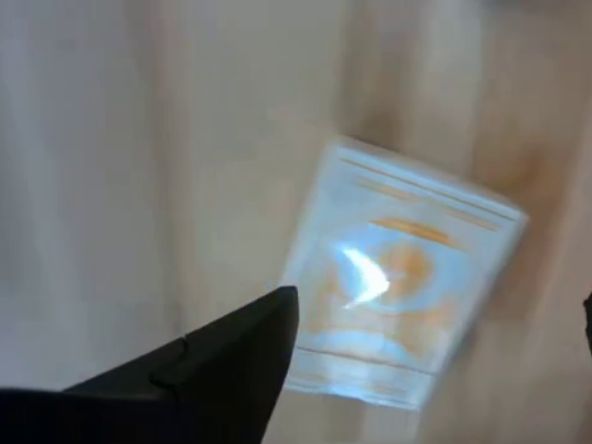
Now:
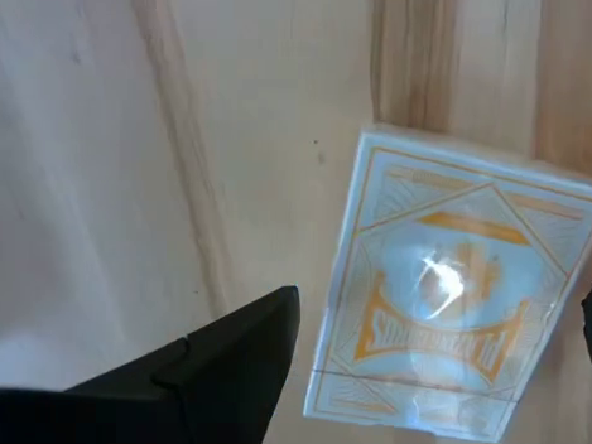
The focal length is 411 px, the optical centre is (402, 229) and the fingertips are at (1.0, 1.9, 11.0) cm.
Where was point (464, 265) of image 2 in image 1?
[402, 260]
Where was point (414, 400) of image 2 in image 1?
[348, 371]
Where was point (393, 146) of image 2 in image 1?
[354, 159]
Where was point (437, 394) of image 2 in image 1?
[367, 366]
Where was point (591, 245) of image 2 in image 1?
[502, 252]
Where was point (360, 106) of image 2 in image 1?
[330, 121]
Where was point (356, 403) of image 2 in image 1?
[298, 372]
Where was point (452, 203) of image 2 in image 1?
[397, 209]
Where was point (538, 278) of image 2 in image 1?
[459, 274]
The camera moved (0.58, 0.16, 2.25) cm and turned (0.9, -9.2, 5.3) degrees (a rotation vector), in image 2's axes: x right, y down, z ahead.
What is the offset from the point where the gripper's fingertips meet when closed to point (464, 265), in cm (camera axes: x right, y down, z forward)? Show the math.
Same point in image 1: (402, 260)
Lens distortion: small
With the camera's turn undone = (402, 260) rotated by (-0.9, 9.2, -5.3) degrees = (472, 264)
Shift in x = 472 - 464 = 8 px, too small to triangulate
Estimated depth ~ 10.7 cm
Right of the camera = (x - centre x) * depth / focal length = (464 - 402) * 10.7 / 411 = 1.6 cm
Down from the camera = (y - centre y) * depth / focal length = (265 - 229) * 10.7 / 411 = 0.9 cm
Offset = (right, down, depth) - fingertips = (1.6, 0.9, 10.7) - (1.0, 1.9, 11.0) = (0.6, -1.0, -0.3) cm
Would the fingertips close on that exact spot? maybe
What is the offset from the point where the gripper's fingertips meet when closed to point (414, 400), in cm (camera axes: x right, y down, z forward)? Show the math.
Same point in image 1: (348, 371)
Lens distortion: small
With the camera's turn undone = (348, 371) rotated by (-0.9, 9.2, -5.3) degrees = (428, 379)
Shift in y = 379 - 400 = -21 px
Pixels from centre = 379 - 229 = 150 px
Depth = (focal length * move down - pixels from centre * move ahead) / shift = (411 * 0.16 - 150 * 2.25) / (-21) = (65.76 - 337.5) / (-21) = -271.74 / (-21) = 12.9 cm
Right of the camera = (x - centre x) * depth / focal length = (414 - 402) * 12.9 / 411 = 0.4 cm
Down from the camera = (y - centre y) * depth / focal length = (400 - 229) * 12.9 / 411 = 5.4 cm
Offset = (right, down, depth) - fingertips = (0.4, 5.4, 12.9) - (1.0, 1.9, 11.0) = (-0.6, 3.5, 1.9) cm
Would the fingertips close on that exact spot? no
